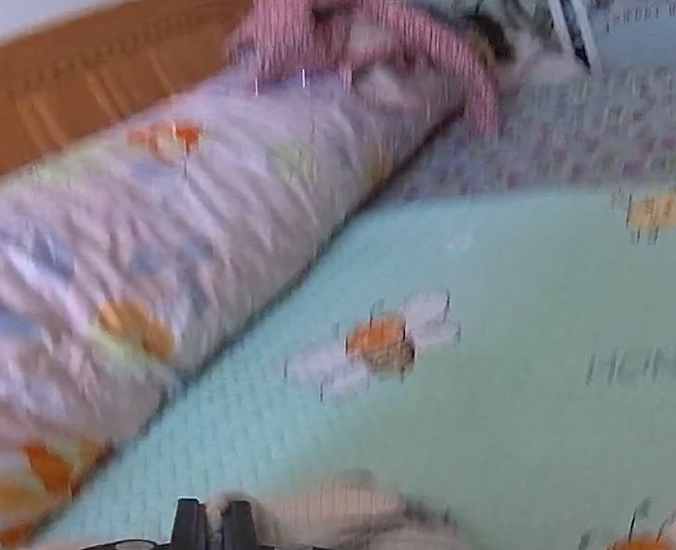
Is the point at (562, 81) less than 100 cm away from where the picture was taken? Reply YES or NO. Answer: NO
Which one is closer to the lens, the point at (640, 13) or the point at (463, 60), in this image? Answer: The point at (463, 60)
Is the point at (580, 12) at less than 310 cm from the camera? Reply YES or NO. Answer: YES
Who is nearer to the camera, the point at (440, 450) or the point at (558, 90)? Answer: The point at (440, 450)
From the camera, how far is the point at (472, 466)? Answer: 50 cm
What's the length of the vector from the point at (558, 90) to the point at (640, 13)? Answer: 92 cm
